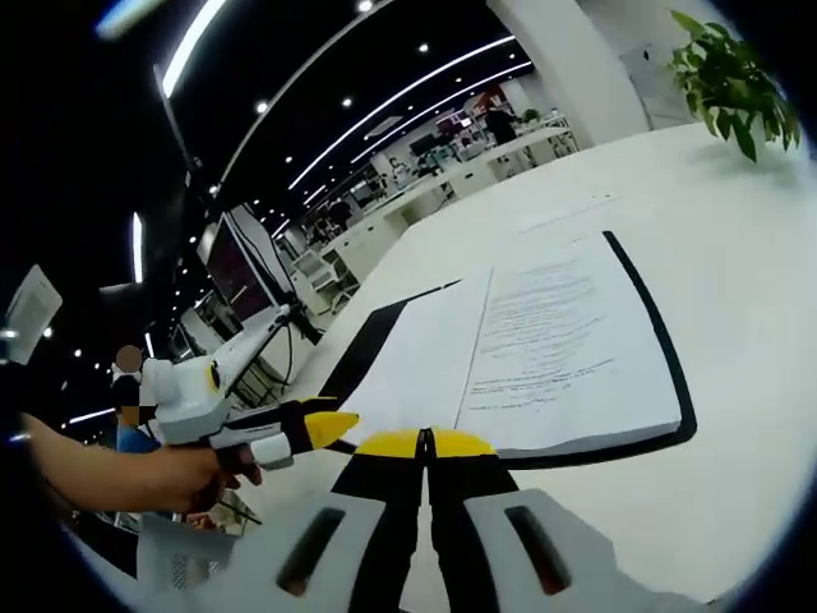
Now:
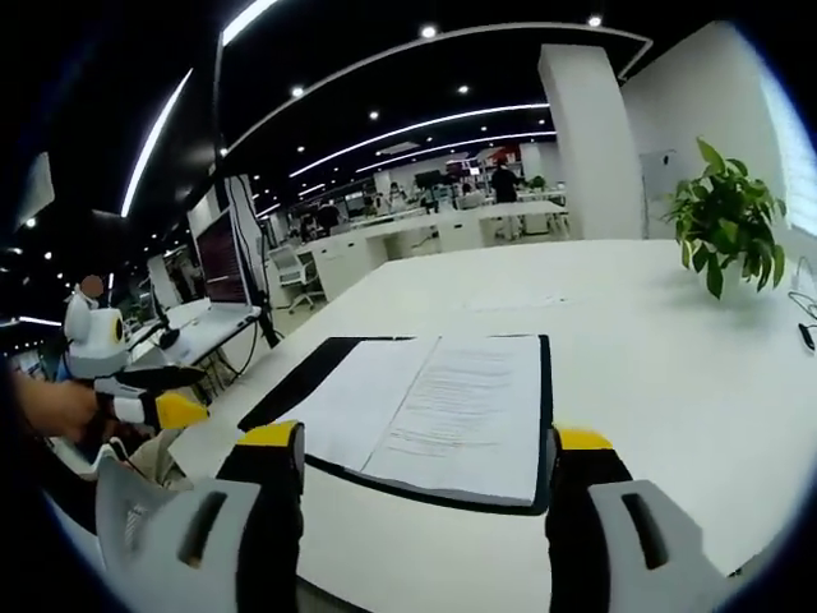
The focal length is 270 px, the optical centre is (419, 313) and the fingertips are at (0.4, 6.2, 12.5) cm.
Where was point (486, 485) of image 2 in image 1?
[621, 420]
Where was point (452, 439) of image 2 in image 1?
[553, 373]
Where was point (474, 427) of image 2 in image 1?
[573, 350]
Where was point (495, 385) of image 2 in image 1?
[578, 294]
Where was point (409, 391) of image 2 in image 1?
[479, 333]
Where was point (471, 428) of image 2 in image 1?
[571, 352]
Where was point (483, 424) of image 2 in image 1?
[583, 343]
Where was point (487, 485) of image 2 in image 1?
[622, 420]
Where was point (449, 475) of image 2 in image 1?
[570, 421]
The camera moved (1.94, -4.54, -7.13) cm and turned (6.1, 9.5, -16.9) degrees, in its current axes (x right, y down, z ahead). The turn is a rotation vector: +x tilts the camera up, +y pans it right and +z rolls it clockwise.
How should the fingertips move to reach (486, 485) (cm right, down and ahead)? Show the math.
In image 1: (621, 420)
Lens distortion: too large to triangulate
Estimated depth ≈ 21.5 cm
Right of the camera ≈ 6.4 cm
Down from the camera ≈ 16.5 cm
From the fingertips = (right, down, depth) - fingertips = (6.4, 16.5, 21.5) - (0.4, 6.2, 12.5) = (6.0, 10.3, 9.0) cm
Between the fingers? no
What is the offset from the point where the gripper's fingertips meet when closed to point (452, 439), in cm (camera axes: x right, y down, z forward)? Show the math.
In image 1: (553, 373)
Lens distortion: too large to triangulate
Estimated depth ≈ 28.2 cm
Right of the camera ≈ 3.8 cm
Down from the camera ≈ 14.4 cm
From the fingertips = (right, down, depth) - fingertips = (3.8, 14.4, 28.2) - (0.4, 6.2, 12.5) = (3.4, 8.2, 15.7) cm
Between the fingers? no
